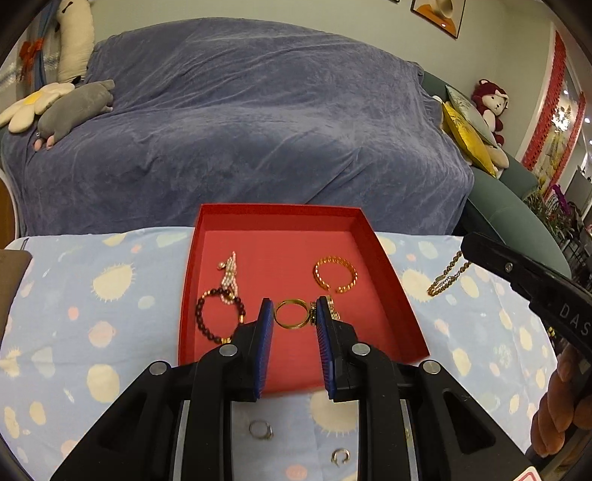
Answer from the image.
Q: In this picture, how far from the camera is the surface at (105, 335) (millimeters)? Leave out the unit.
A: 182
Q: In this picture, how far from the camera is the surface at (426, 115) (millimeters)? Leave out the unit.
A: 1074
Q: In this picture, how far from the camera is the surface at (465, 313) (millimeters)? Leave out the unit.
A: 300
